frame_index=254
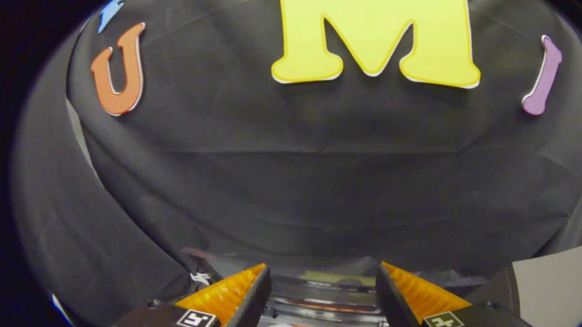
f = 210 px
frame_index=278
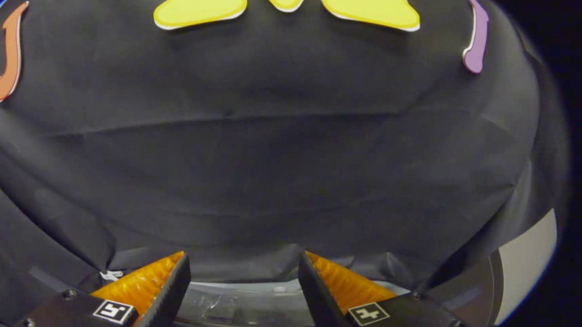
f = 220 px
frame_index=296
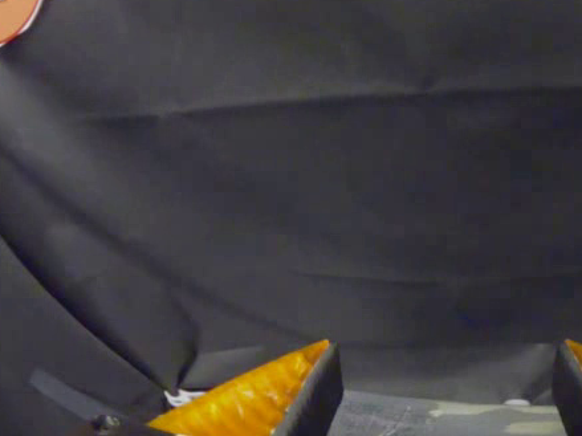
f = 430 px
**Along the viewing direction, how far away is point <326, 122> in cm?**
Estimated at 42.5 centimeters.

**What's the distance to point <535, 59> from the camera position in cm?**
Somewhere near 29.3 centimeters.

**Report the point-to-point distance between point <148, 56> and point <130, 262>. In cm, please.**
Looks like 53.5 centimeters.

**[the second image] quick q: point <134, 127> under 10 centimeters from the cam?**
no

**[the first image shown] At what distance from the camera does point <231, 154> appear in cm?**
That's 51.0 centimeters.

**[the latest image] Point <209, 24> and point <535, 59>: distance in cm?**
Looks like 30.8 centimeters.

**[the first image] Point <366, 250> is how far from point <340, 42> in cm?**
Around 83.2 centimeters, point to point.

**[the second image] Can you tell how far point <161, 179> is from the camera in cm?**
The depth is 43.0 centimeters.

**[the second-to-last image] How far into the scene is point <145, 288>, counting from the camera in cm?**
Looks like 7.6 centimeters.

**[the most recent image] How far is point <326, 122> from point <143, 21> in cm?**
The distance is about 24.4 centimeters.

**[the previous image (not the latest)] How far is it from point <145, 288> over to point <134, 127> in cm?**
~34.5 centimeters

